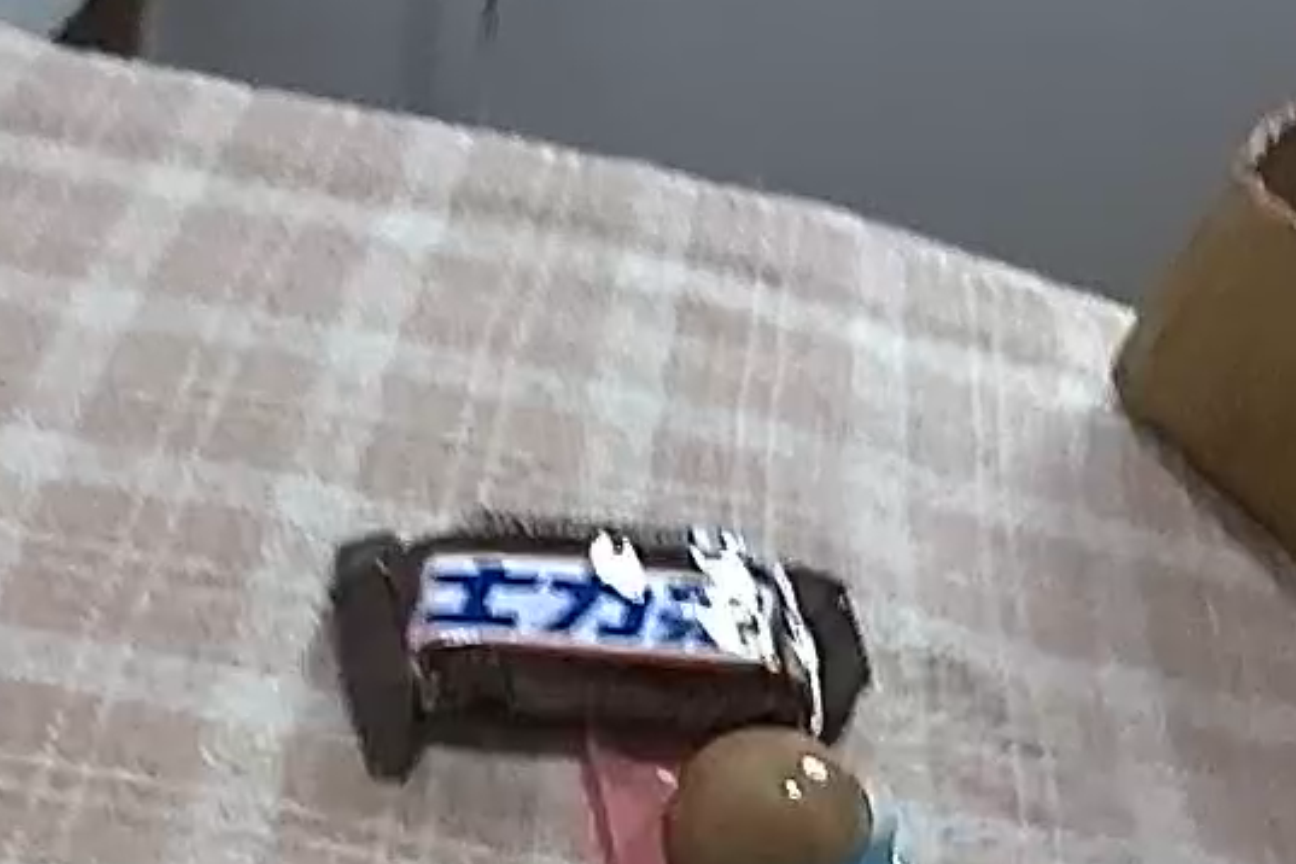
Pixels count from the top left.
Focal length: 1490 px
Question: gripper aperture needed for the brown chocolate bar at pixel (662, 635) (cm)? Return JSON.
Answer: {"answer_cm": 3.0}

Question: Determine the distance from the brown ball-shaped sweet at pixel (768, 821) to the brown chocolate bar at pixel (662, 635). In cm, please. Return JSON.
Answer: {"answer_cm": 3.1}

